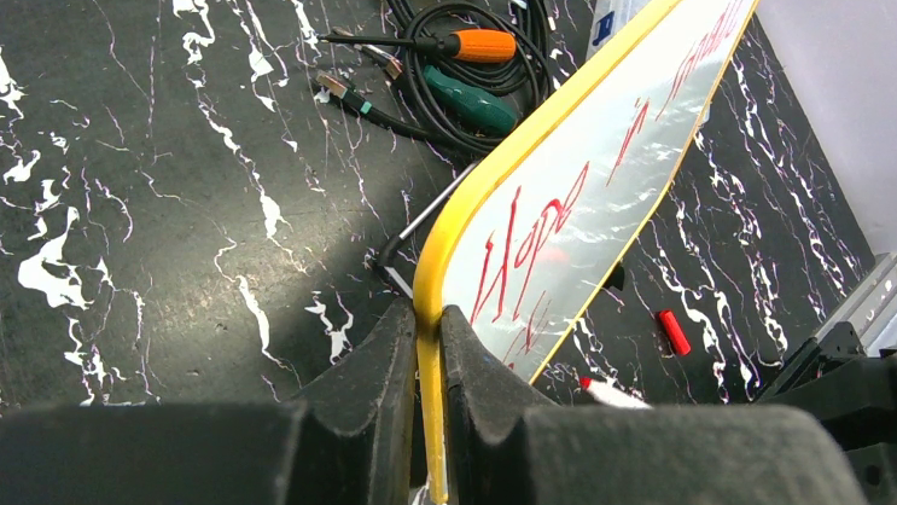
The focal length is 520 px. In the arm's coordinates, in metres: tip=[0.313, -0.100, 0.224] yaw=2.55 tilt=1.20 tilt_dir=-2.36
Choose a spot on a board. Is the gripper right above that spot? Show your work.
Board: at (488, 261)
Spot straight below the gripper: (277, 355)
Gap right in the picture: about 0.016 m
Gap up in the picture: about 0.014 m
Picture right, in the arm's axes = (cos(yaw), sin(yaw)) = (cos(2.55), sin(2.55)) = (-0.830, 0.558)
Picture up, in the arm's axes = (-sin(yaw), cos(yaw)) = (-0.558, -0.830)
Move = gap right * picture right + gap up * picture up = 0.016 * (-0.830, 0.558) + 0.014 * (-0.558, -0.830) = (-0.021, -0.003) m
Goal = tip + move = (0.313, -0.100) + (-0.021, -0.003) = (0.292, -0.103) m
Distance to move = sqrt((-0.021)^2 + (-0.003)^2) = 0.021 m
Lined up (within 0.02 m)? 0.021 >= 0.02, so no
